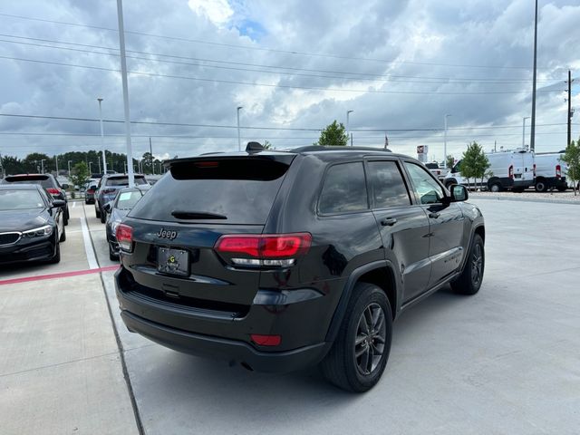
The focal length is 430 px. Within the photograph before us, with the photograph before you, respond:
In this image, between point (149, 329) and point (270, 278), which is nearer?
point (270, 278)

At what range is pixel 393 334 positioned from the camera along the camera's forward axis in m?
4.12

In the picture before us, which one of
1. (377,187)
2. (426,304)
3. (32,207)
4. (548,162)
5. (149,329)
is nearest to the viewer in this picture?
(149,329)

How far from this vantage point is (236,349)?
2.57 metres

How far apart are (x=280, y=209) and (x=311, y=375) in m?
1.52

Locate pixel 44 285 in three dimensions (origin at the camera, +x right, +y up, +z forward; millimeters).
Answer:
(-3582, -987, 6230)

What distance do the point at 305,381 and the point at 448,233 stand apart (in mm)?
2238

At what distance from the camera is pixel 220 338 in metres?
2.62

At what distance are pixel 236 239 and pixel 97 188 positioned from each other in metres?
16.8

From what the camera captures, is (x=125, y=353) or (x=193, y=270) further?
(x=125, y=353)

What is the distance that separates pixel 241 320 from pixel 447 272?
2.80 metres

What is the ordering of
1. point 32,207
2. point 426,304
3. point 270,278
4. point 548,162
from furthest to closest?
1. point 548,162
2. point 32,207
3. point 426,304
4. point 270,278

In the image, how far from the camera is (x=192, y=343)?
2.72 metres

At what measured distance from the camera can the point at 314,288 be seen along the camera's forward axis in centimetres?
261

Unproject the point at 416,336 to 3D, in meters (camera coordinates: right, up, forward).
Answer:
(1.21, -1.14, 4.07)

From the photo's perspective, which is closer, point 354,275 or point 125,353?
point 354,275

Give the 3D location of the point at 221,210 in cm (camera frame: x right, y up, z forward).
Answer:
(-44, 4, 277)

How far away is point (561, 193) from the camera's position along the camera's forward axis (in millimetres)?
23438

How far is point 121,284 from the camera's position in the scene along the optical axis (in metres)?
3.35

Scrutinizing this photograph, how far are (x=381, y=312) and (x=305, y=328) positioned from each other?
0.88 meters

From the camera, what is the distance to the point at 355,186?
3275 millimetres

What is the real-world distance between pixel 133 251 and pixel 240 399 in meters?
1.33

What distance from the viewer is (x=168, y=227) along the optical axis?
2.92 m
